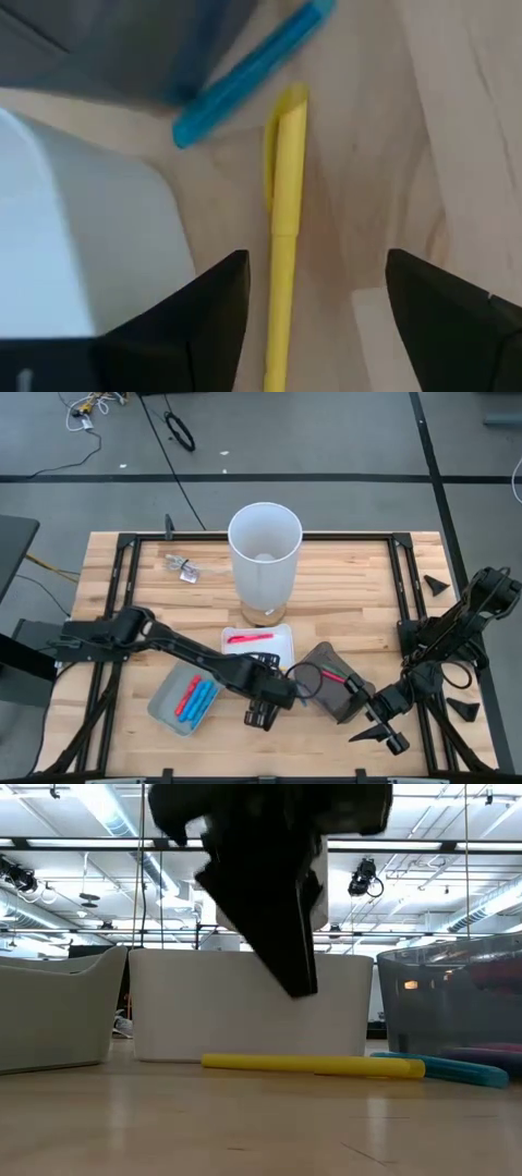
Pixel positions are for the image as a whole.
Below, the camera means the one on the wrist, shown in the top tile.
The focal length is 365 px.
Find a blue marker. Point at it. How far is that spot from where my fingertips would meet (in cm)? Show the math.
Where the fingertips would meet: at (322, 268), depth ≈ 11.0 cm
Blue marker: at (252, 73), depth ≈ 15.0 cm
Ahead = object depth - fingertip depth = 15.0 - 11.0 = 4.0 cm
Right of the fingertips ≈ -2.5 cm
Down from the fingertips ≈ -7.4 cm
Total distance = sqrt(ahead^2 + right^2 + down^2) = sqrt(4.0^2 + (-2.5)^2 + (-7.4)^2) = 8.8 cm
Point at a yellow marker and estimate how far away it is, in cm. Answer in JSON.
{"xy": [284, 225], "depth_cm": 15.1}
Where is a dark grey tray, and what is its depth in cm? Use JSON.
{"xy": [94, 45], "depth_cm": 8.7}
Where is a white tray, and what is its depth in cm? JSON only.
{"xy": [38, 225], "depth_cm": 16.8}
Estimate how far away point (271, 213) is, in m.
0.159
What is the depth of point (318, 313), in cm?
16.0
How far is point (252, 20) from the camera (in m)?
0.157
